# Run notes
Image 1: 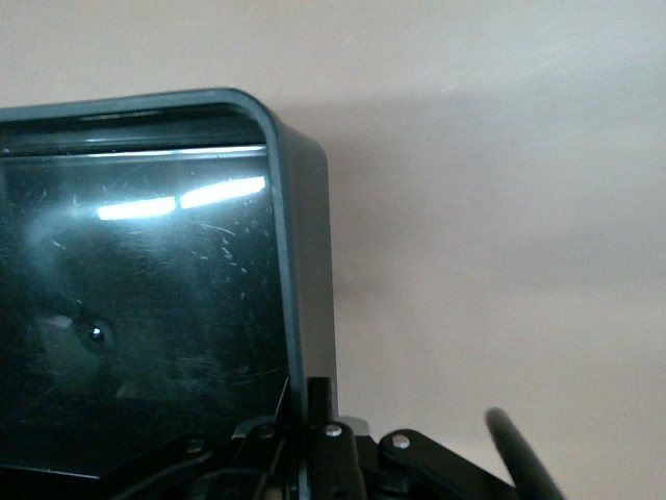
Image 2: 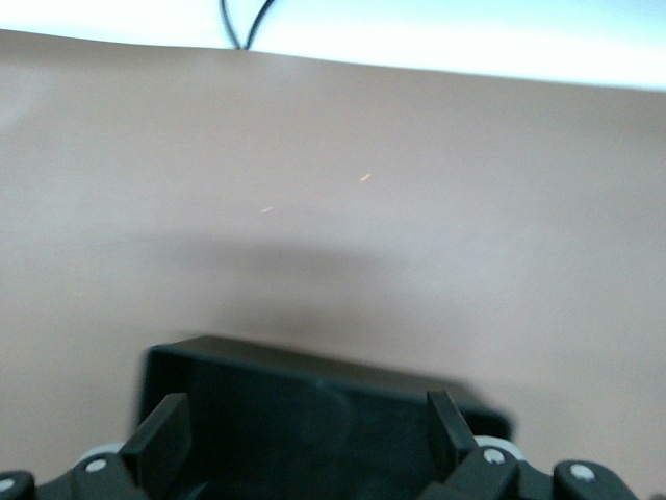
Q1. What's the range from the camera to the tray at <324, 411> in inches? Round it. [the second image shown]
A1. 16

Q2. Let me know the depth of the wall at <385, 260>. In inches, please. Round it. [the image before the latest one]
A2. 11

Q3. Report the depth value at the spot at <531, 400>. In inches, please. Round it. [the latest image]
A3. 16

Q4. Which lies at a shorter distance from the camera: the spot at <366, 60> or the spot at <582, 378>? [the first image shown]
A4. spot at <366, 60>

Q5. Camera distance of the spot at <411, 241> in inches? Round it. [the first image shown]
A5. 11

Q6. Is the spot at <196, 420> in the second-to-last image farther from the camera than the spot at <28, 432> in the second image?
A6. Nope.

